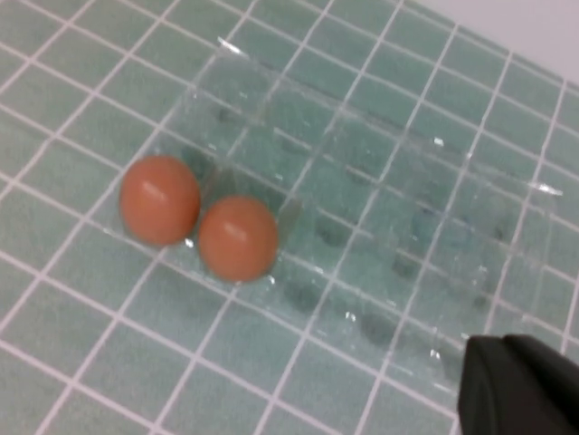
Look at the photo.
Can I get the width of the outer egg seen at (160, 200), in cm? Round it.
4

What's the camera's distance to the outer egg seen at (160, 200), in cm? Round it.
28

